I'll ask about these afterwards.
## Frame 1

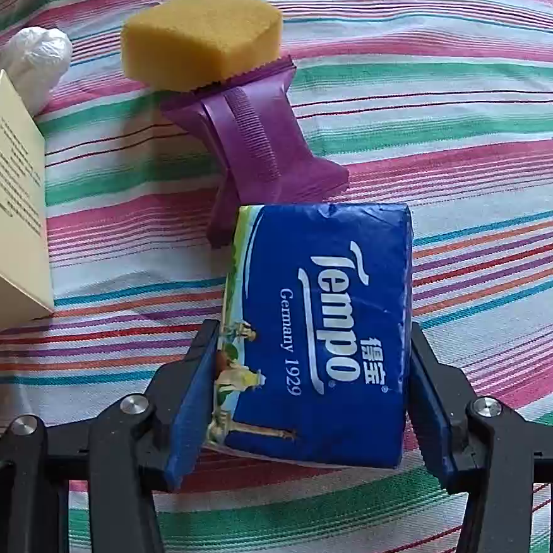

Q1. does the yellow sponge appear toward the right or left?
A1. left

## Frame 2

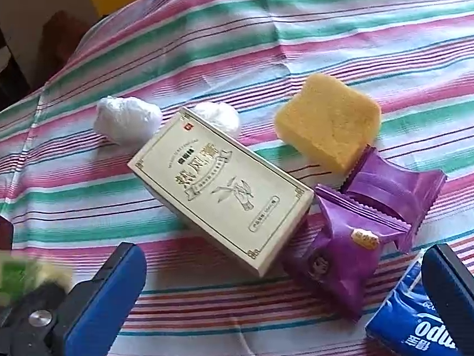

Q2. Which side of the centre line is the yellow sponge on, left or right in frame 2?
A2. right

